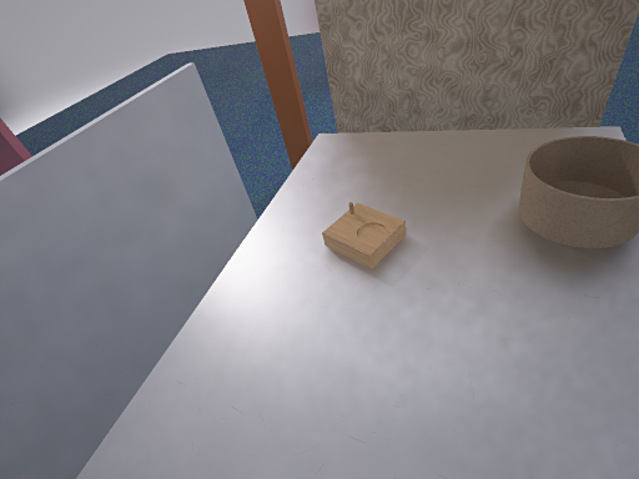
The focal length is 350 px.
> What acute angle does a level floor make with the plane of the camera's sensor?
49 deg
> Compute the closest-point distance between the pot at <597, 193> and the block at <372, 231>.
0.166m
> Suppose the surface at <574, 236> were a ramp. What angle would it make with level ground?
86 deg
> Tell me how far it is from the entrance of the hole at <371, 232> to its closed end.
0.004m
